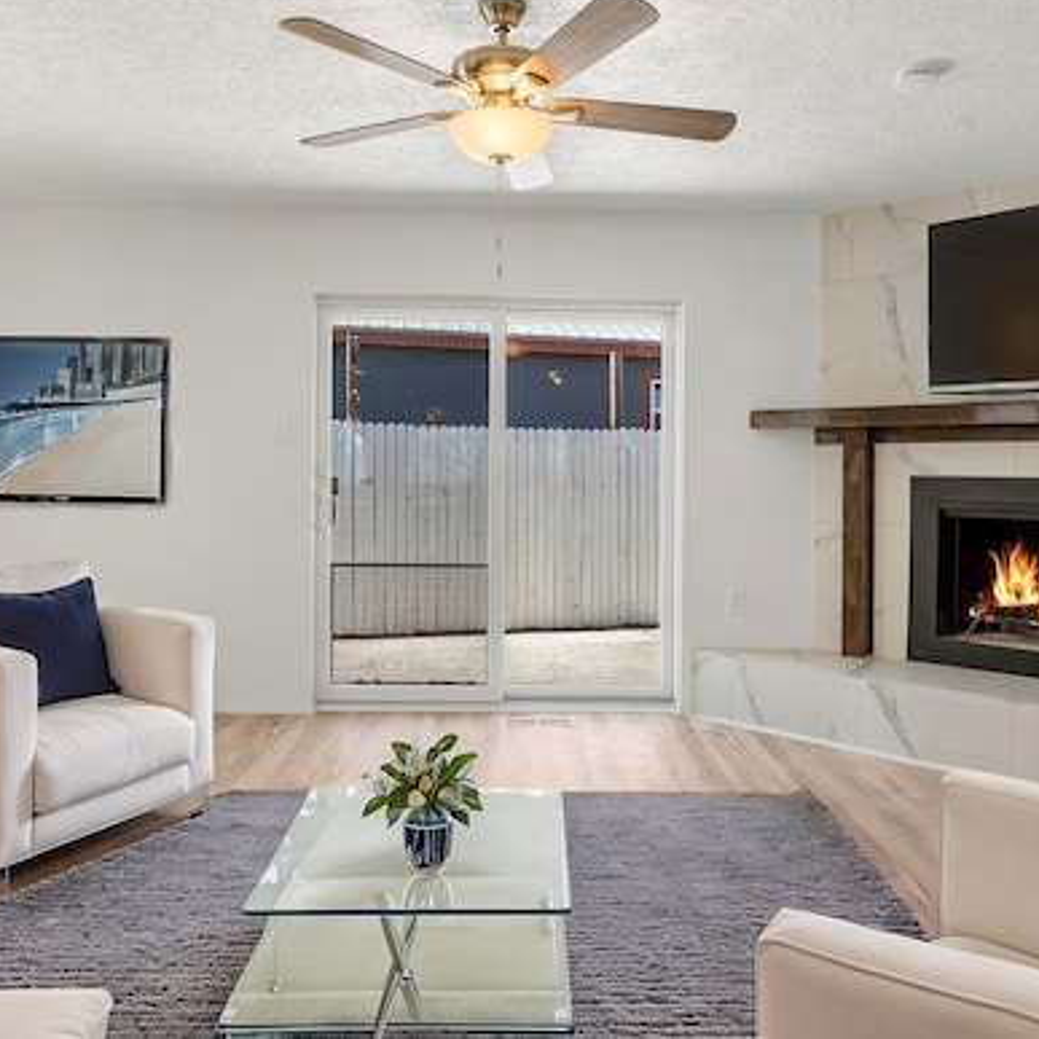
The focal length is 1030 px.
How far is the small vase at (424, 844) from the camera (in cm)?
221.3
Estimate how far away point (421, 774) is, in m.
2.247
